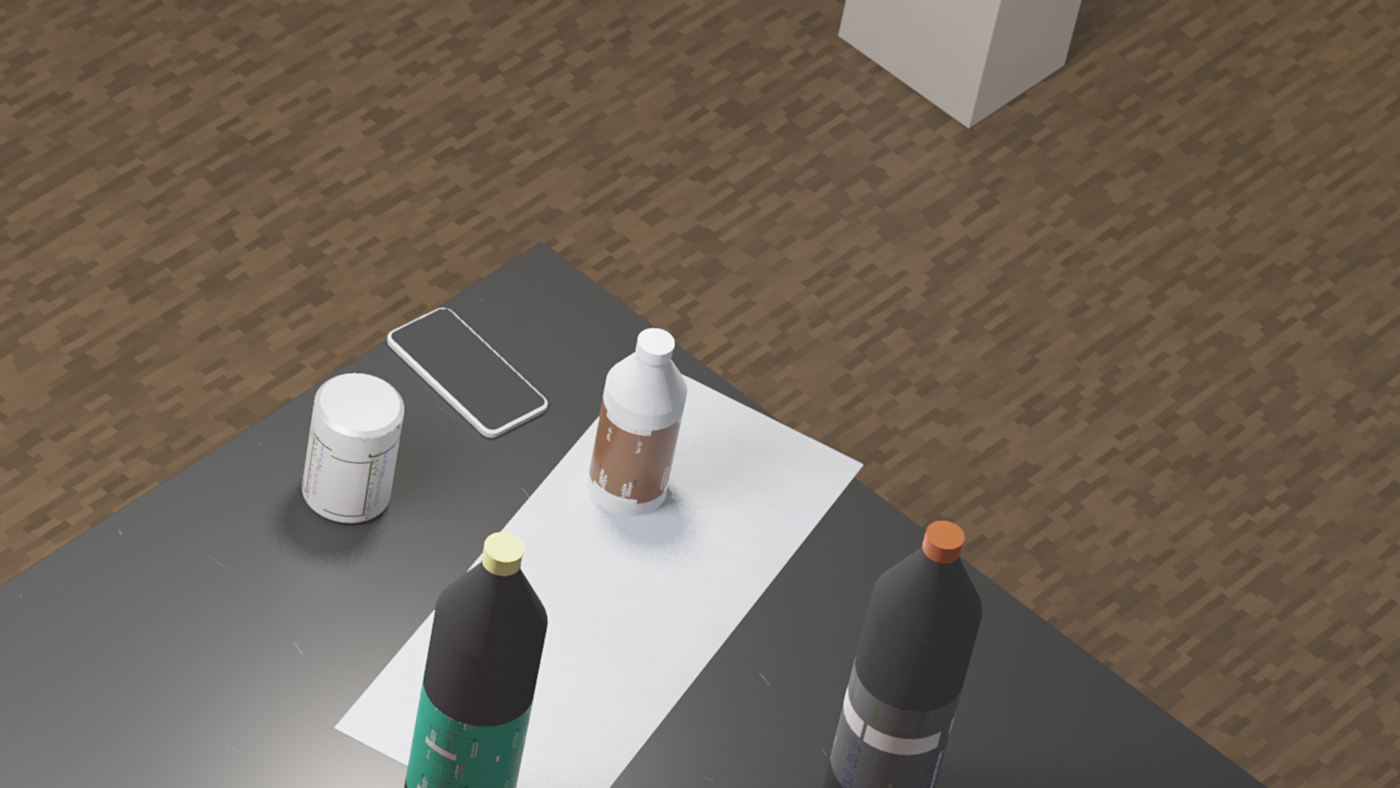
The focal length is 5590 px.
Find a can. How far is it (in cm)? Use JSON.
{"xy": [352, 448], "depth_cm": 458.9}
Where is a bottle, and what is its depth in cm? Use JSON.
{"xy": [479, 675], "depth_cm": 427.0}
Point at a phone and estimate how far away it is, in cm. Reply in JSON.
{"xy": [467, 372], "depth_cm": 479.2}
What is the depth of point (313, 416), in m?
4.61
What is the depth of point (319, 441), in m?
4.60
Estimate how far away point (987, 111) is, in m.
6.07
